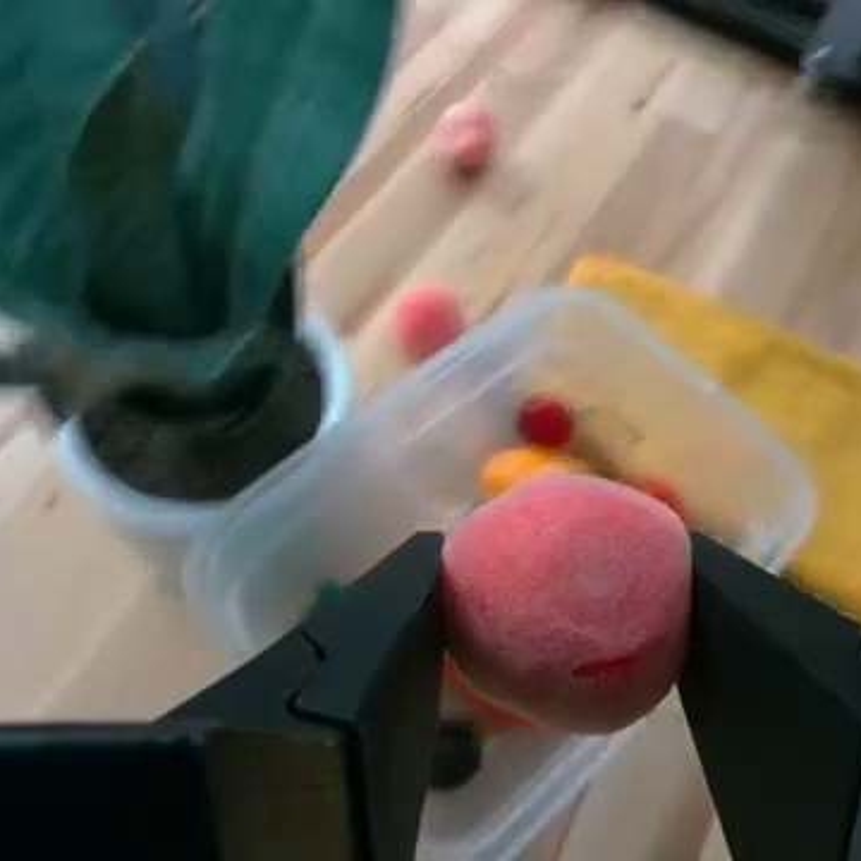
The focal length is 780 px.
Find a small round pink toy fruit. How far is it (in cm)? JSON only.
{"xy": [570, 553], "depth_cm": 9.0}
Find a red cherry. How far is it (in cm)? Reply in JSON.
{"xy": [548, 422], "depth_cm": 31.5}
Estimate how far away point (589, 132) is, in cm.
45.0
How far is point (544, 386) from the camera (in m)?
0.315
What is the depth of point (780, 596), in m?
0.083
